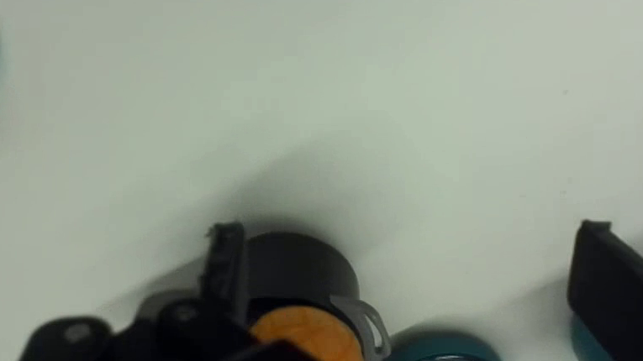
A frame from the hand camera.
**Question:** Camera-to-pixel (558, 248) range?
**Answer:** I'd estimate 48.5 cm.

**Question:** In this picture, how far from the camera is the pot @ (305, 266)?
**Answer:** 41.5 cm from the camera.

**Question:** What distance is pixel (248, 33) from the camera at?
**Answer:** It's 40.5 cm away.

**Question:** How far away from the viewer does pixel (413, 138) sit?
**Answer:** 44.1 cm, roughly.

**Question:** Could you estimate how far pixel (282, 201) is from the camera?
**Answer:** 45.7 cm from the camera.

